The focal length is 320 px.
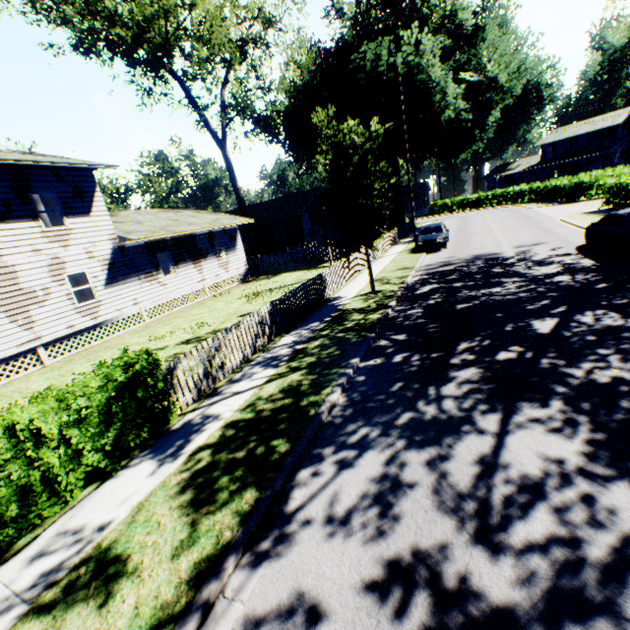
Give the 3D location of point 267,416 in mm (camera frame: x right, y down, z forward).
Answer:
(-984, 2100, 6492)

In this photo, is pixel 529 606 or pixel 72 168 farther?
pixel 72 168

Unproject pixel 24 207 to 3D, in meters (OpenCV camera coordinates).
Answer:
(-12.12, -4.49, 13.12)

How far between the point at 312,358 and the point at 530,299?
7.16 metres

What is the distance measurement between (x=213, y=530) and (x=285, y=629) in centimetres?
155

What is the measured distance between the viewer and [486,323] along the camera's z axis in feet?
29.3

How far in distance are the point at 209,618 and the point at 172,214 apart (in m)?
24.6

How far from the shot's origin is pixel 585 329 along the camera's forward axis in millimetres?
7500

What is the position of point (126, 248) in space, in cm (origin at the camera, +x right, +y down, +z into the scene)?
(-1014, -357, 1694)

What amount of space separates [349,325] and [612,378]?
660 centimetres

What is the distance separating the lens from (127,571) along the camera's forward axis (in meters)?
3.90

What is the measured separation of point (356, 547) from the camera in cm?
373

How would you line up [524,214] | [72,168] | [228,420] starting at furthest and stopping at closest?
[524,214] → [72,168] → [228,420]

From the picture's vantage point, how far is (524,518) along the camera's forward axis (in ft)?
12.0

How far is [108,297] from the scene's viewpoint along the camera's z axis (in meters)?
16.0

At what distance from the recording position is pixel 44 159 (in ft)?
43.9

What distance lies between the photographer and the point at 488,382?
628cm

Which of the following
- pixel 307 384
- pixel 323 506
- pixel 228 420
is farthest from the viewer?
pixel 307 384

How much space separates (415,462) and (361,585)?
6.10ft

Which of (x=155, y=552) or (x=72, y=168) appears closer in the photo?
(x=155, y=552)

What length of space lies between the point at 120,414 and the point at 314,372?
4.19 metres

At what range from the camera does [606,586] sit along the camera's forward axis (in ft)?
9.62

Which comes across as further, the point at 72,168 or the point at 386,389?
the point at 72,168
